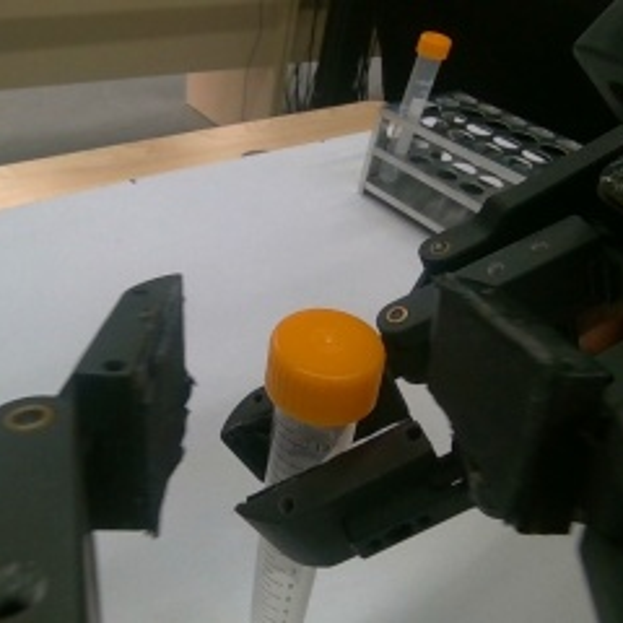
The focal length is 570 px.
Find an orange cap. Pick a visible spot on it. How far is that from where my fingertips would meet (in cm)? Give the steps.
Where the fingertips would meet: pixel (301, 321), depth: about 11.2 cm
Orange cap: pixel (325, 356), depth: about 9.8 cm
Ahead = object depth - fingertip depth = 9.8 - 11.2 = -1.4 cm
Right of the fingertips: about 0.3 cm
Down from the fingertips: about 0.6 cm
Total distance = sqrt(ahead^2 + right^2 + down^2) = sqrt((-1.4)^2 + 0.3^2 + 0.6^2) = 1.6 cm
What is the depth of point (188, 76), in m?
2.385
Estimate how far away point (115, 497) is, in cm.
8.3
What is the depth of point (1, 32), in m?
1.334
